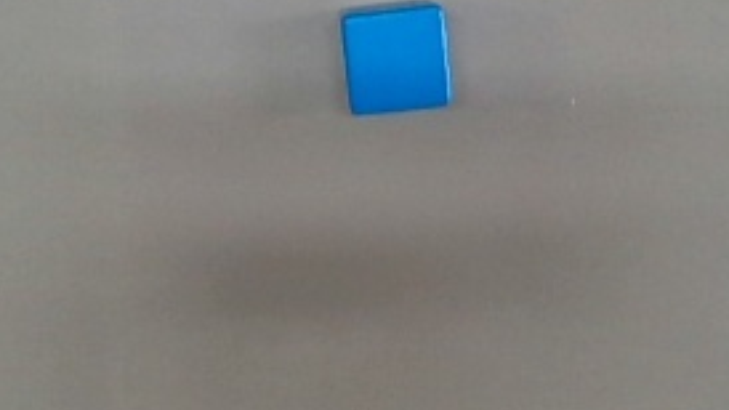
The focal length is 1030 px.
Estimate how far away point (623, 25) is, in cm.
54.6
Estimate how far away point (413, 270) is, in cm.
56.8
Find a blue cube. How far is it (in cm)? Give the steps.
Pixel: (392, 46)
Edges: (392, 7), (403, 110)
Apparent size = sqrt((403 - 392)^2 + (110 - 7)^2) = 104 px
True size ≈ 5.1 cm
Distance from the camera = focal length * true size / apparent size = 1030 * 5.1 / 104 = 50.5 cm
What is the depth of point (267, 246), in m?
0.56
